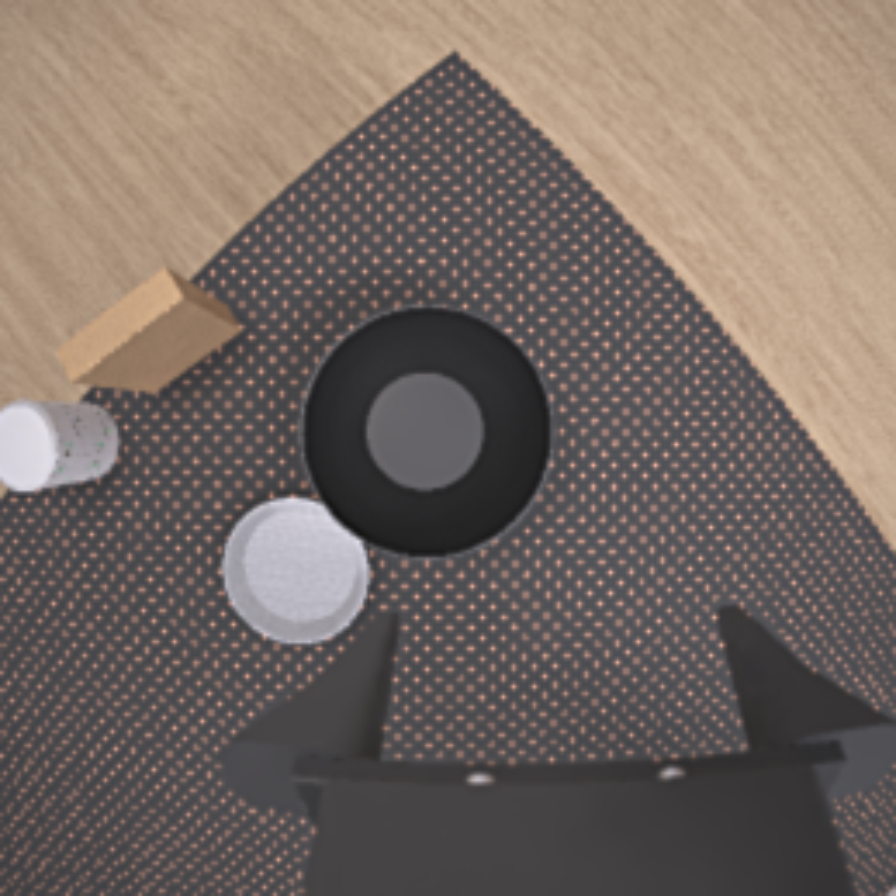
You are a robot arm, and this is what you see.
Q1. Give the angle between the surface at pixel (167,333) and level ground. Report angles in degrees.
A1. 89

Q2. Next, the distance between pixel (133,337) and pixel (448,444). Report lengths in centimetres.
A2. 27.0

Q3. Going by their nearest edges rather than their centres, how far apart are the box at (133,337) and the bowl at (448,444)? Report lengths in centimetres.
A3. 8.7

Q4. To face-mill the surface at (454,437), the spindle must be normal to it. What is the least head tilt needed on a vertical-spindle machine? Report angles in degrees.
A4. 0

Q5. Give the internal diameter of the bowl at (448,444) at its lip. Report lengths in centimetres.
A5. 17.9

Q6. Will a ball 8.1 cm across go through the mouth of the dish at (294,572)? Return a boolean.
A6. true

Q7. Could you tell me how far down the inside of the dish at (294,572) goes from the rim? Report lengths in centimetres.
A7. 2.6

